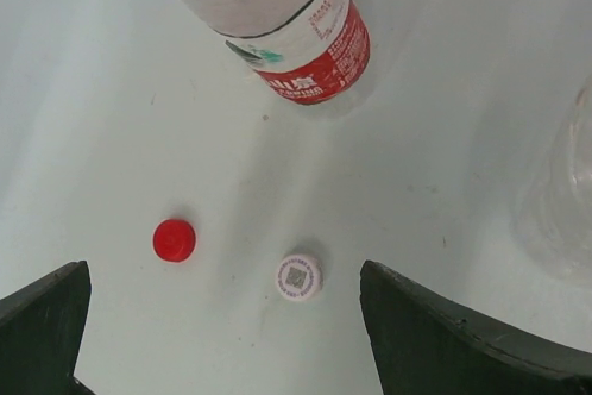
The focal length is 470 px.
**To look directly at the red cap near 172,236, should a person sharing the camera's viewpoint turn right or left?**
Left

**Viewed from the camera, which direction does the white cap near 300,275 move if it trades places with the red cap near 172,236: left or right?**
Left

